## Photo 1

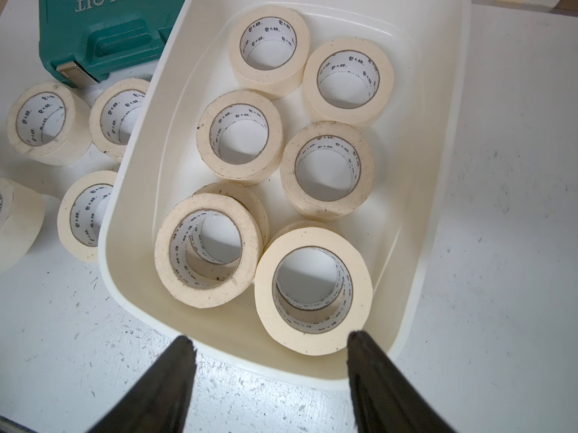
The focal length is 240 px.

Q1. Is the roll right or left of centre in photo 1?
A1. Left.

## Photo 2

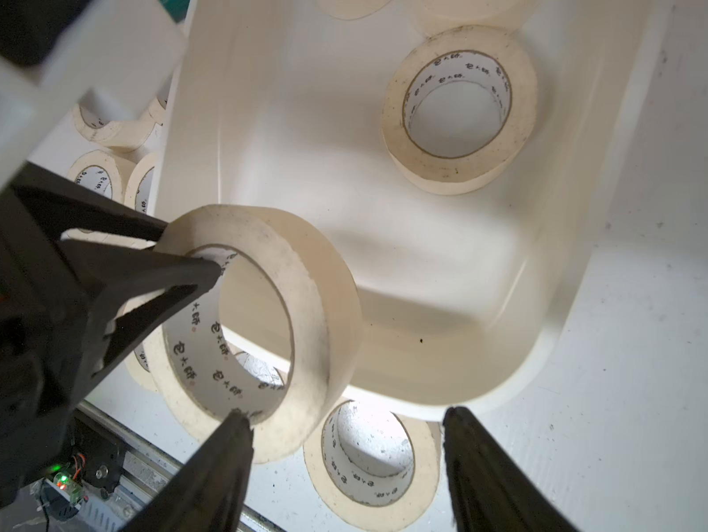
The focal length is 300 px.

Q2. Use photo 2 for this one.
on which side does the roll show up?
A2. Right.

